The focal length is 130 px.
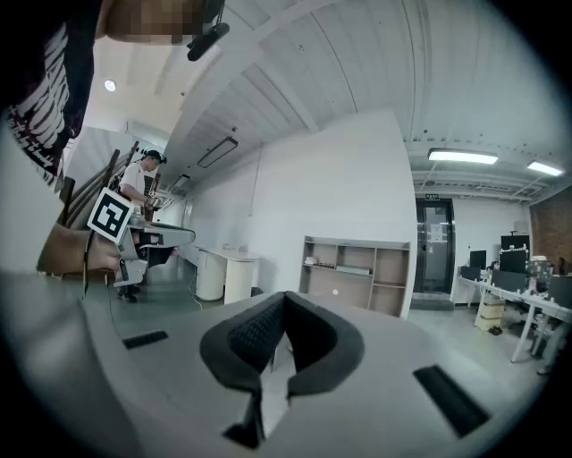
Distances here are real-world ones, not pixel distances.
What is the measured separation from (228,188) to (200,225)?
1.309 meters

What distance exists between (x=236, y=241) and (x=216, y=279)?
0.635 meters

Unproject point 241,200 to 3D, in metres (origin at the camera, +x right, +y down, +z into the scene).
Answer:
(-0.725, -0.431, 2.153)

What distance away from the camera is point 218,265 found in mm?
1707

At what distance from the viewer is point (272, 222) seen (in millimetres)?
1691

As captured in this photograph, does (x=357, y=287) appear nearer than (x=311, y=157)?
Yes

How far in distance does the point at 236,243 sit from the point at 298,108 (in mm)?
1985

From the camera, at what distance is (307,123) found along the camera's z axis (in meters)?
1.396

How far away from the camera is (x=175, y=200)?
476.5cm

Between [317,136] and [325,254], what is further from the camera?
[317,136]

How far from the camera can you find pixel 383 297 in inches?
34.95

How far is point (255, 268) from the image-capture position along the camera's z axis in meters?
1.727

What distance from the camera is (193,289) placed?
5.888ft

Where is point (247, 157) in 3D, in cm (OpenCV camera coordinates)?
(-72.1, -129.4, 232.2)

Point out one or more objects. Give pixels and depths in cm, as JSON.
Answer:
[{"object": "book", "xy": [355, 269], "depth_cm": 93.0}]

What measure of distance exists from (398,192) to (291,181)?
1.155m

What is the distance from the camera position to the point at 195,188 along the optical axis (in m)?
3.864

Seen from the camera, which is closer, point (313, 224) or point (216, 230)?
point (313, 224)
